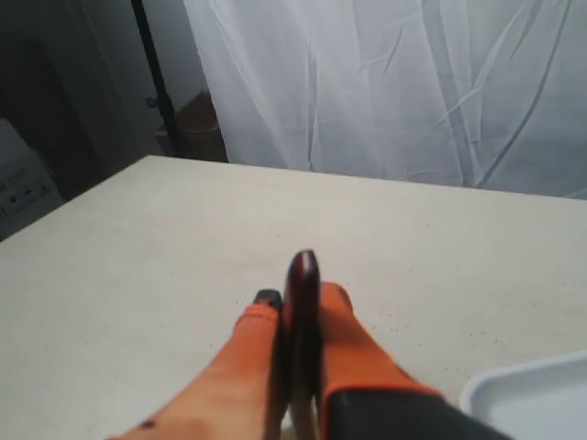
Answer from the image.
(1) How far off is pixel 331,153 from whoever took this picture?
Solution: It's about 0.758 m away.
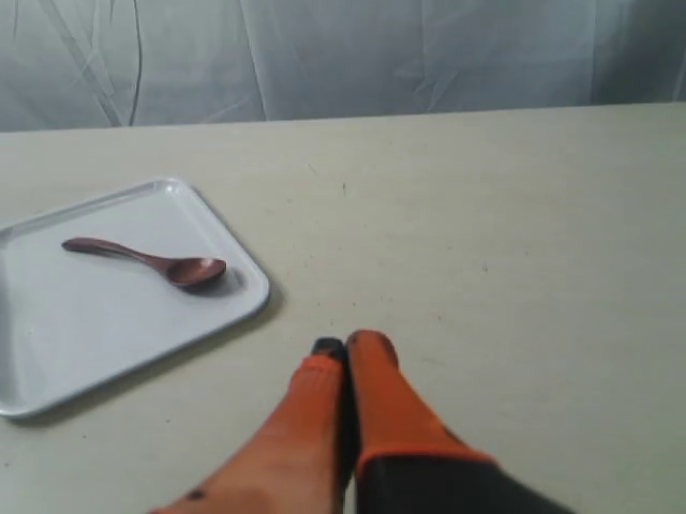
(2) How far off is pixel 418,30 from whoever took this picture?
Solution: It's about 0.715 m away.
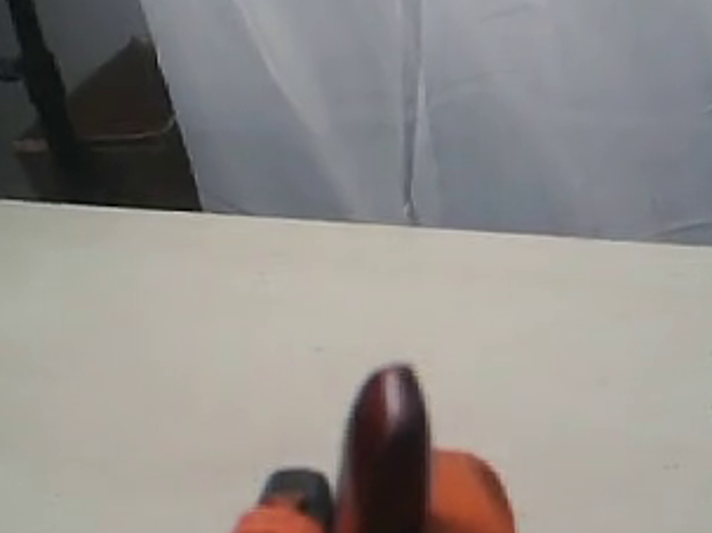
(3) How far off is pixel 461,261 from whoever took this picture?
Solution: It's about 0.593 m away.
